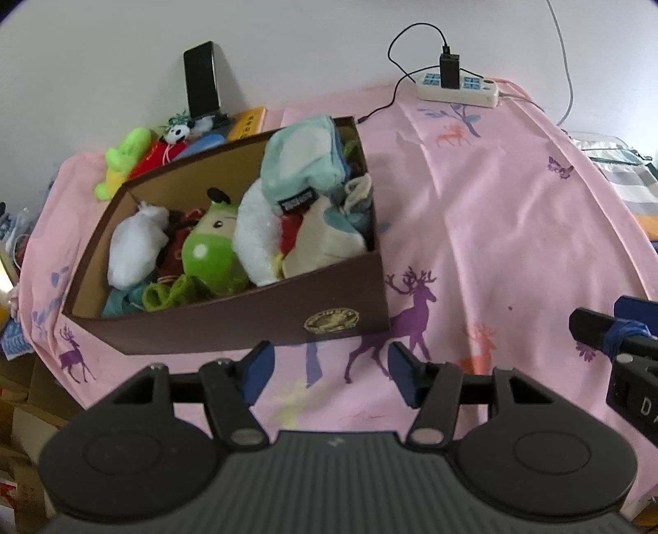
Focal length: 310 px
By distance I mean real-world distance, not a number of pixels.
Distance between the spot at (178,337) and the spot at (404,409) please
Reply in plain English.
Answer: 20.5 centimeters
What's the 3D distance the spot at (478,165) to the spot at (381,309)? Reply in plain English.
Answer: 28.4 centimeters
farther from camera: the spot at (178,337) than the spot at (478,165)?
Answer: No.
From the camera, how far is the spot at (404,409)? Reply in plain English.
Answer: 22.7 centimeters from the camera.
Could you work out the distance between the spot at (566,294) and the spot at (437,123)? Reply in plain English.
Answer: Best guess: 35.8 centimeters.
depth of the spot at (437,123)
Reply in plain English.
Answer: Looks like 46.4 centimeters.
please estimate depth for the spot at (381,309)
Reply in plain English.
Answer: It's 23.7 centimeters away.
Find the depth of the spot at (383,325). Reply in plain English.
Answer: 26.2 centimeters, roughly.
